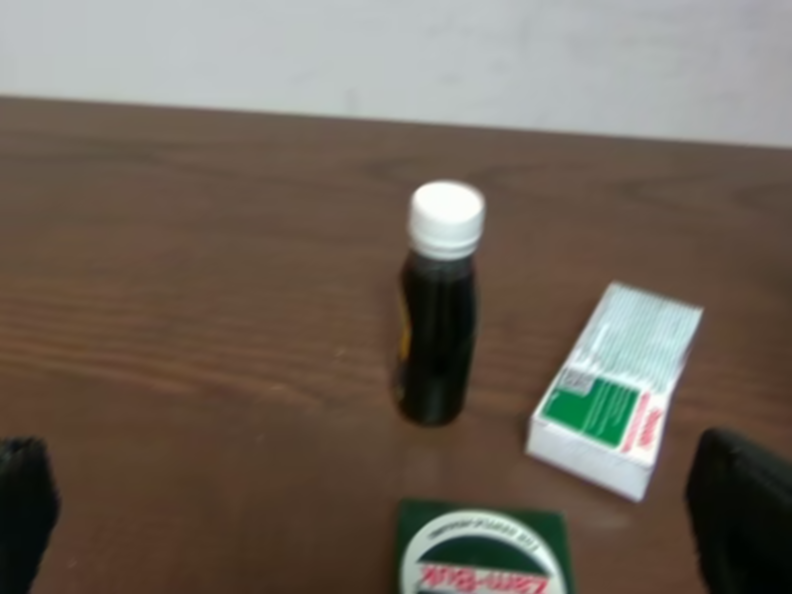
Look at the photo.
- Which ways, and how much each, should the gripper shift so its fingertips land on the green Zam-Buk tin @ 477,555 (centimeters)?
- Right by 4.3 cm / down by 13.3 cm / forward by 8.9 cm.
